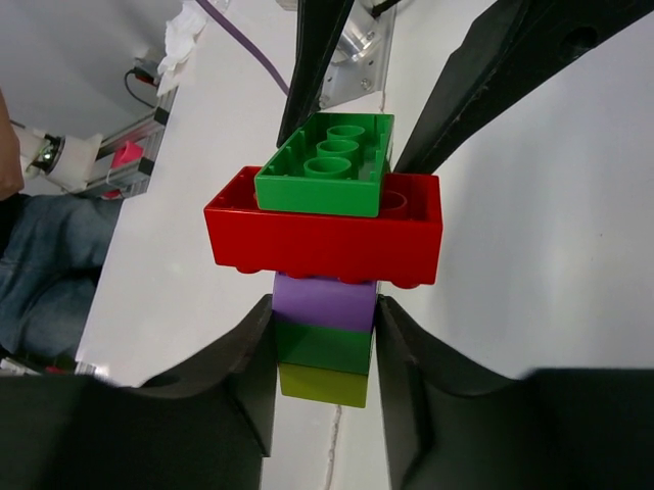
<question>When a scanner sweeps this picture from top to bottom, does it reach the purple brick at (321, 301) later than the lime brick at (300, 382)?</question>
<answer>no</answer>
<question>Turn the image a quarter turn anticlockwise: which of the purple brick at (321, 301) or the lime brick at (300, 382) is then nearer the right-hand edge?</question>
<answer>the lime brick</answer>
